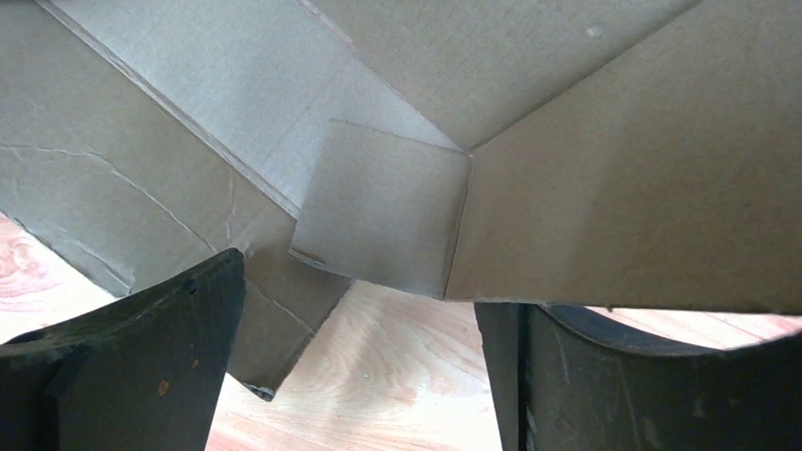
**How deep is the cardboard at <83, 161> relative to the fingertips, in the gripper's pointing direction? [millimeters]**
33 millimeters

**Which way is the cardboard at <83, 161>, left or right of the gripper jaws?**
left

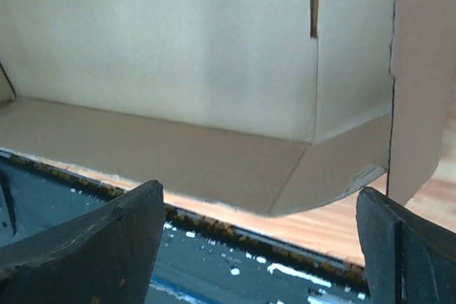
**How deep is the box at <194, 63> relative to the fingertips, in the gripper's pointing direction? [millimeters]**
100 millimeters

**Which way is the box, left or right of the gripper jaws?**
left

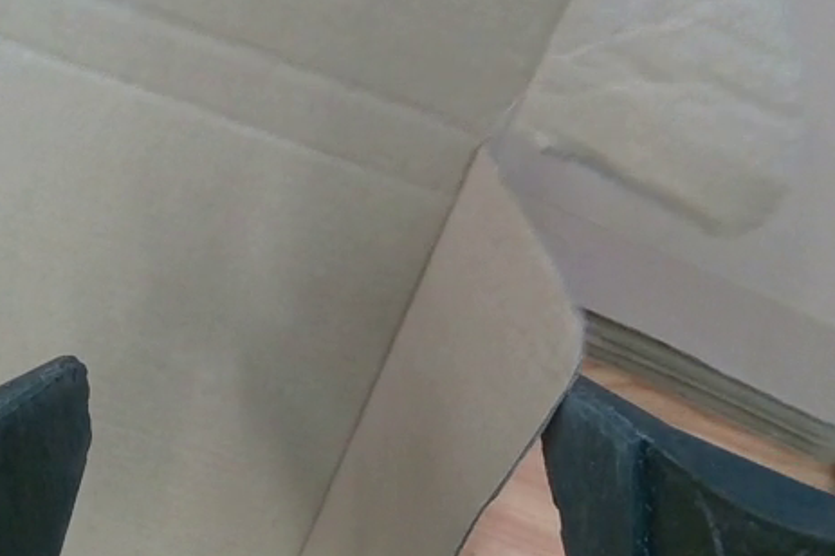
**How deep is the cardboard at <35, 109> relative to the fingertips, in the gripper's pointing direction? [millimeters]**
61 millimeters

**Which way is the cardboard at <35, 109>, left or right of the gripper jaws?**
left

